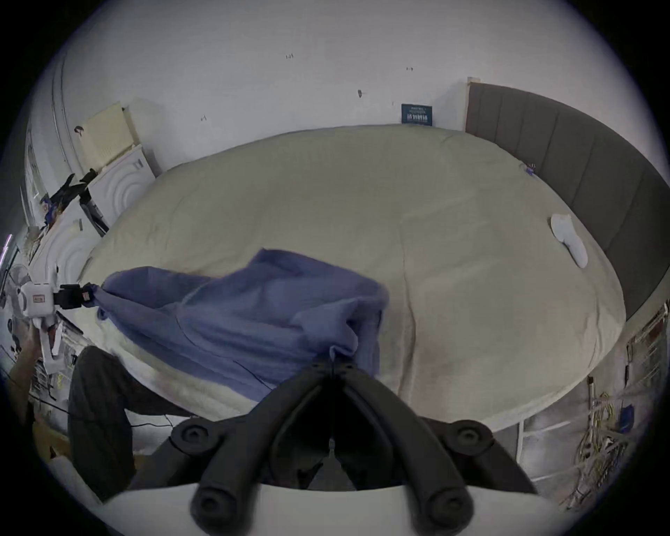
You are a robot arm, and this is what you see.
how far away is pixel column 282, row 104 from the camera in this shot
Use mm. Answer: 836 mm
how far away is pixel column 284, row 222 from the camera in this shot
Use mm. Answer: 339 mm
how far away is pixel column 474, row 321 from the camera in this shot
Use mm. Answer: 186 mm
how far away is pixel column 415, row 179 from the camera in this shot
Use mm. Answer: 384 mm
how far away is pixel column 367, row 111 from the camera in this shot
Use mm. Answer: 850 mm
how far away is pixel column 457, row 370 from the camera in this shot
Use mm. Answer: 159 mm
